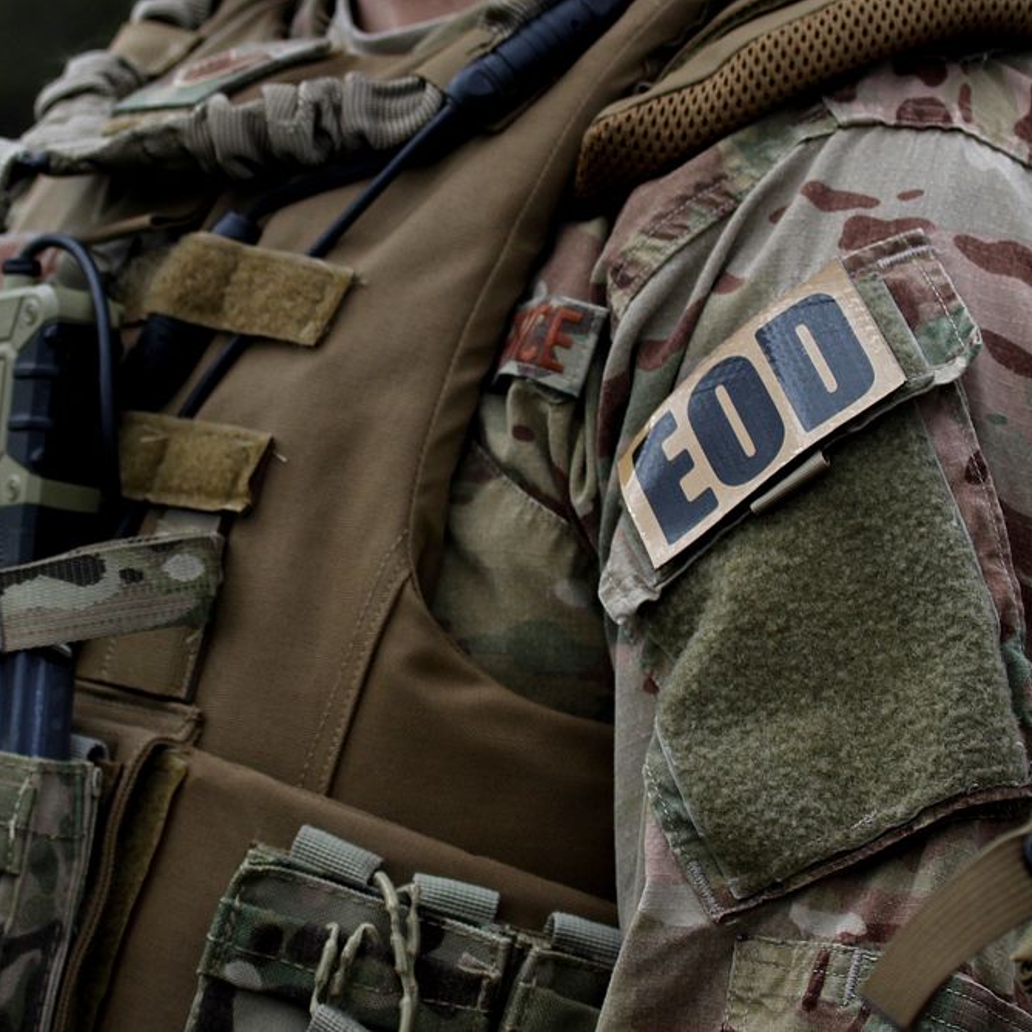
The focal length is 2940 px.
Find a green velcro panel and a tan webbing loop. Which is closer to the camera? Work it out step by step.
Green velcro panel: at (832, 676), depth ~ 86.8 cm
Tan webbing loop: at (249, 289), depth ~ 103.9 cm
Compare the depths: 86.8 < 103.9
Closer: green velcro panel
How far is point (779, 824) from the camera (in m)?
0.86
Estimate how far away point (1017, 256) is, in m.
0.89
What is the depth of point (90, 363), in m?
1.06
